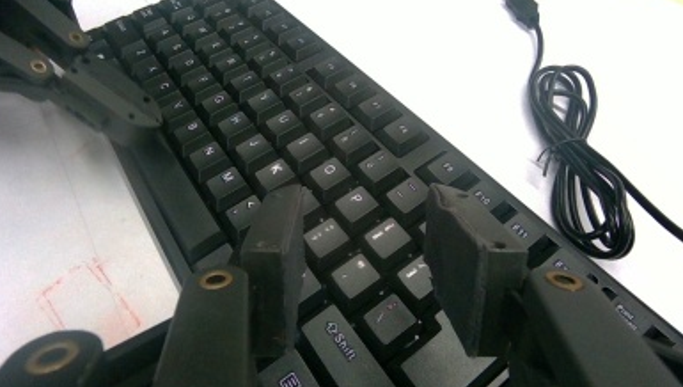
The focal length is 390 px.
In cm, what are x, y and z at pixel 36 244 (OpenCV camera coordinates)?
(-14.0, 2.3, 17.2)

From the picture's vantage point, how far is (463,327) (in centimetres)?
7.9

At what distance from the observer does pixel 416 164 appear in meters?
0.169

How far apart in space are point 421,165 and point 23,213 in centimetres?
19.0

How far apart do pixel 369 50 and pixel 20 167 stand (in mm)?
209

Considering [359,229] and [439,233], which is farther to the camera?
[359,229]

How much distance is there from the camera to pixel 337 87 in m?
0.193

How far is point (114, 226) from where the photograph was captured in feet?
0.578

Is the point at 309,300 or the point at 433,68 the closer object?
the point at 309,300

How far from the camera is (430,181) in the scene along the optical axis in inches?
6.42

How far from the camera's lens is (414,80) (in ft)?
0.753

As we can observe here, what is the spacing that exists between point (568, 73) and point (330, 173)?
15.3 cm

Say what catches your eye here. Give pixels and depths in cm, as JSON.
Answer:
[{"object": "coil", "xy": [579, 160], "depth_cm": 17.7}, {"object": "keyboard", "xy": [295, 132], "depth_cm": 18.0}]

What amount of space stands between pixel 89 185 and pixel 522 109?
232 mm

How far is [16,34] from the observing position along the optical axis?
0.158 m

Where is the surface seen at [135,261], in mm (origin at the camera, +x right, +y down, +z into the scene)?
(-90, 30, 166)

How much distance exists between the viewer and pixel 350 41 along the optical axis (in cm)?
25.2
